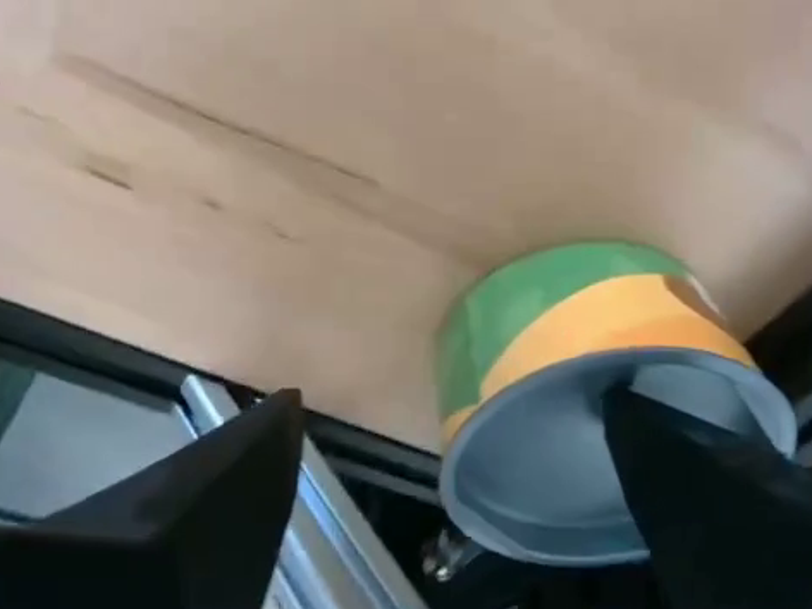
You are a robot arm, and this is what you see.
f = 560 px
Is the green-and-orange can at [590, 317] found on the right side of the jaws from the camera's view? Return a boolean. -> True
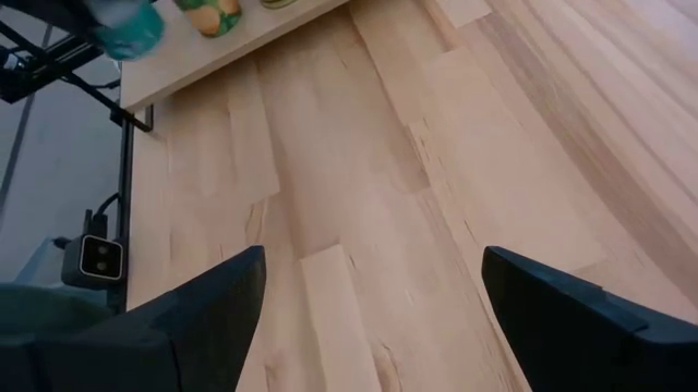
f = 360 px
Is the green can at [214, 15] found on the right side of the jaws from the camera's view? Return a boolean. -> False
